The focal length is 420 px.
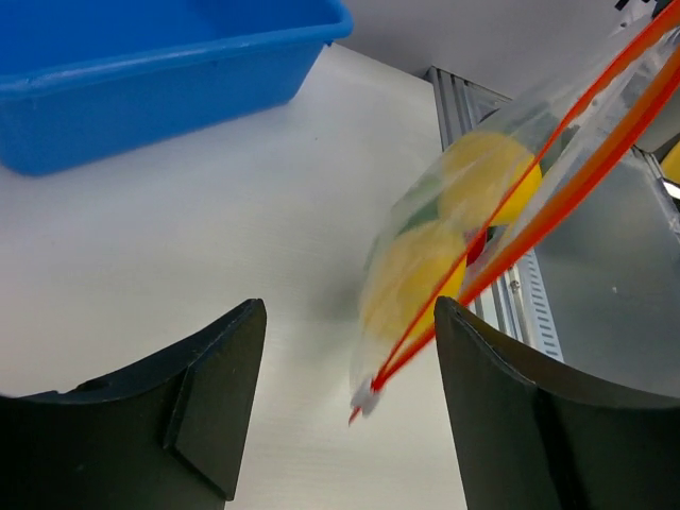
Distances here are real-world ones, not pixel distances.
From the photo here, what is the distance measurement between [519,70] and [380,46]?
0.258m

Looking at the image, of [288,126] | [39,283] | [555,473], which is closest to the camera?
[555,473]

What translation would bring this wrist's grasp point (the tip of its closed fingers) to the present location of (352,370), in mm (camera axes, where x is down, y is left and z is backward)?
(74, -5, -189)

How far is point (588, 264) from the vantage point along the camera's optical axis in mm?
612

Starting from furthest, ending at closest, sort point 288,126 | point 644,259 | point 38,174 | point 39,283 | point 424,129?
point 644,259 > point 424,129 > point 288,126 > point 38,174 > point 39,283

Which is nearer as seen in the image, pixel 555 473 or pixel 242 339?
pixel 555 473

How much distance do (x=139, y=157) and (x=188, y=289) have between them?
0.153 metres

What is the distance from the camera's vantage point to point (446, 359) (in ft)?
0.422

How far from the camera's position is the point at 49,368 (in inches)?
11.46

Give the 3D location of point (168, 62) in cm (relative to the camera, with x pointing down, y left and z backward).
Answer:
(-15.3, 14.0, -32.4)

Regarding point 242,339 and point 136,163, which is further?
point 136,163

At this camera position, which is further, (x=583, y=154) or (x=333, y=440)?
(x=333, y=440)

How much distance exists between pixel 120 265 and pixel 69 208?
70 mm

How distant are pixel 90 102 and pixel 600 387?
37.0 centimetres

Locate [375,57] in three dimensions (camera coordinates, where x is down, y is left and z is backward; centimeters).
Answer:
(-35.1, -5.3, -73.2)

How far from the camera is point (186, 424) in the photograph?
0.261 ft

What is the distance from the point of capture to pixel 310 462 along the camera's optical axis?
32.7 cm

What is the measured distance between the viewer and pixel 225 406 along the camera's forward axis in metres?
0.103

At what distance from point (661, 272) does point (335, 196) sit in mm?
577

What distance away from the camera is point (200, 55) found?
34.0 cm

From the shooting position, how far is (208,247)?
1.277 feet

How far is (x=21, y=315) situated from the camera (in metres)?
0.301

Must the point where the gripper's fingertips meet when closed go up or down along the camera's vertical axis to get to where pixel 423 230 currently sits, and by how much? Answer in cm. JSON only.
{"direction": "up", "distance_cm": 3.5}

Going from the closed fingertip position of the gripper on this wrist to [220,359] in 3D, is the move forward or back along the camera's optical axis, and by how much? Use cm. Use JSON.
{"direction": "back", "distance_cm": 5.1}

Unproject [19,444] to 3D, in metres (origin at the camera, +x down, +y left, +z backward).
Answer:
(0.020, 0.035, -0.044)

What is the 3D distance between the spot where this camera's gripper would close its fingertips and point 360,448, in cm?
24.5

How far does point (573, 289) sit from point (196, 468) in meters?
0.593
